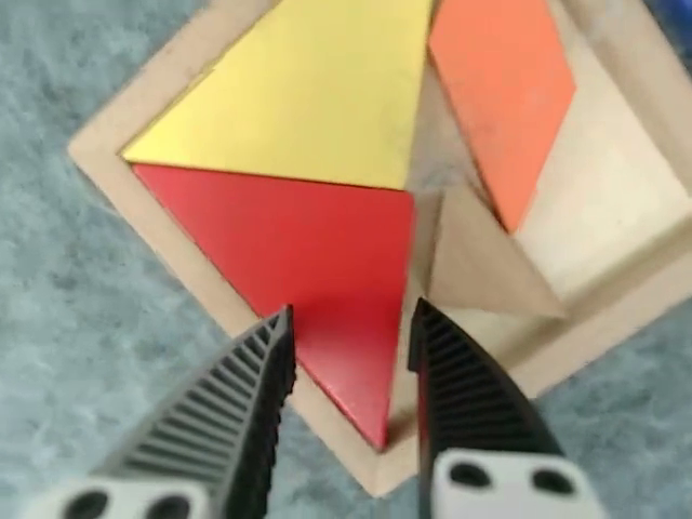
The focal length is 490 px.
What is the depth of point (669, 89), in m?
0.104
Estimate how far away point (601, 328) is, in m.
0.114
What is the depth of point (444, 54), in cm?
10.4
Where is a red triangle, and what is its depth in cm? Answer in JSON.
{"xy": [315, 261], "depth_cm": 11.7}
